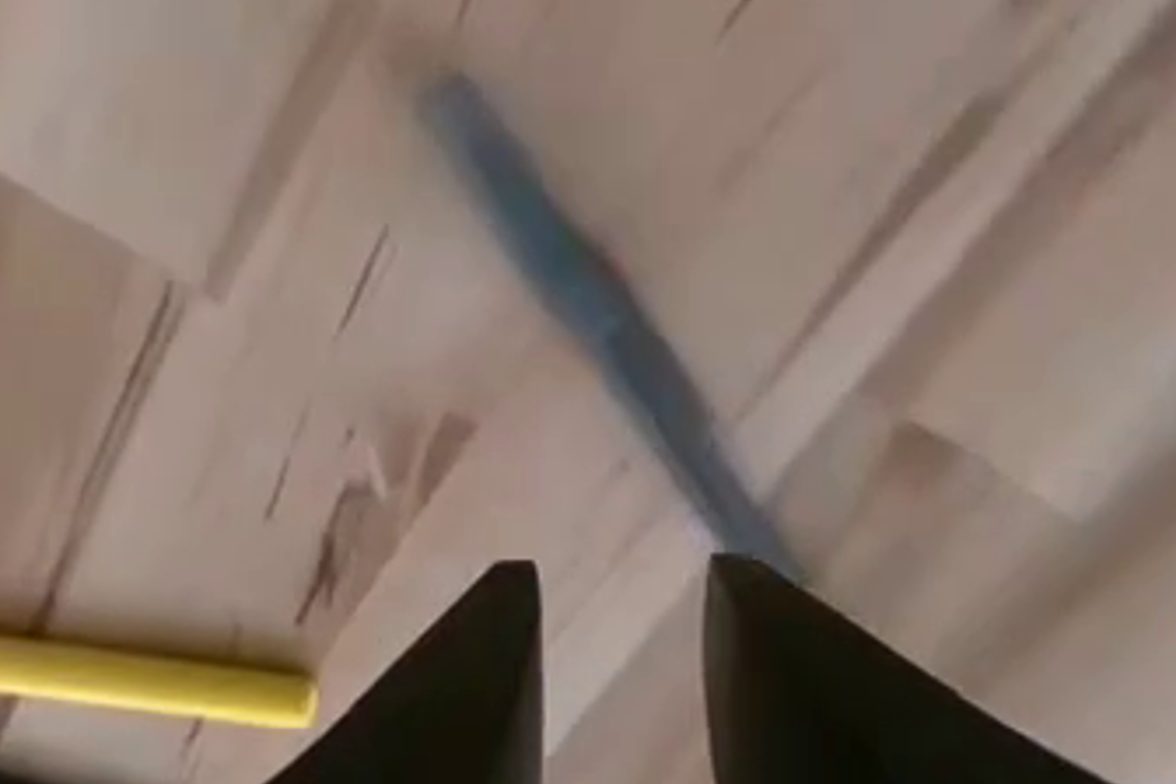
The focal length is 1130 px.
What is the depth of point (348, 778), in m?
0.06
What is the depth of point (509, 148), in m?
0.16
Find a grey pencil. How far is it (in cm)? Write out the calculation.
Location: (603, 348)
Edge pixels: (433, 82), (784, 571)
Span in pixels = sqrt((784 - 433)^2 + (571 - 82)^2) = 602 px
Physical span: about 9.5 cm
Distance from the camera = focal length * physical span / span in pixels = 1130 * 9.5 / 602 = 17.8 cm
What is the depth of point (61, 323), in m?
0.18
